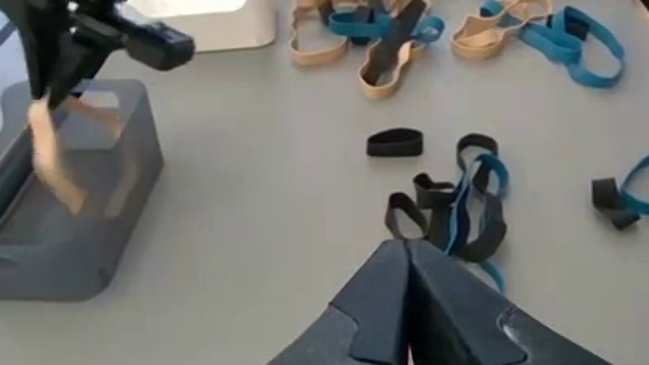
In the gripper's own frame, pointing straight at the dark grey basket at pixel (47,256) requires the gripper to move down.
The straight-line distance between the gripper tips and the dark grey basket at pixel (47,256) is 342 mm.
